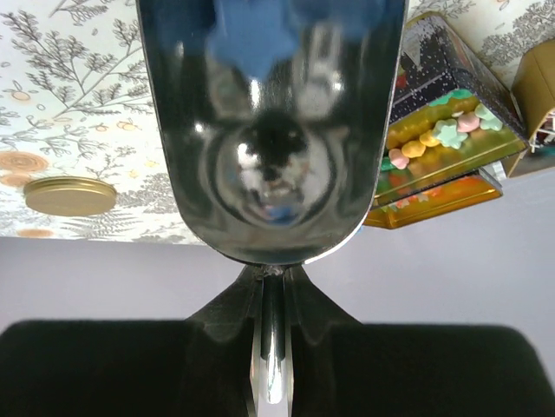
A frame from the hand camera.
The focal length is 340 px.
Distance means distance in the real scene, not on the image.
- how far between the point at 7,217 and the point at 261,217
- 421 millimeters
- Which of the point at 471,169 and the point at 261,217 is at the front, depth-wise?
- the point at 261,217
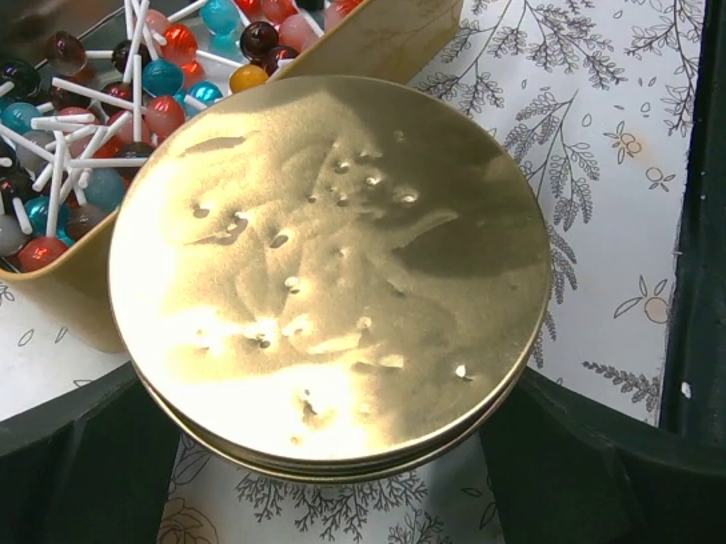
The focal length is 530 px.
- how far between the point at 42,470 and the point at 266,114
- 77 millimeters
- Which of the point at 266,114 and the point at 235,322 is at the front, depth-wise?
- the point at 235,322
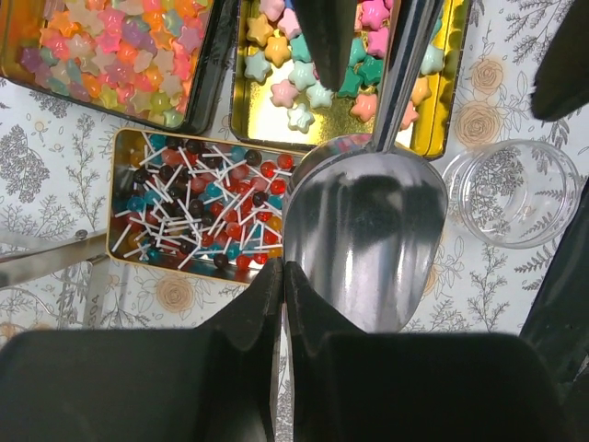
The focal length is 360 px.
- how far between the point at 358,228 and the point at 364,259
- 12 millimeters
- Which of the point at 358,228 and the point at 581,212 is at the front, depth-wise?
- the point at 358,228
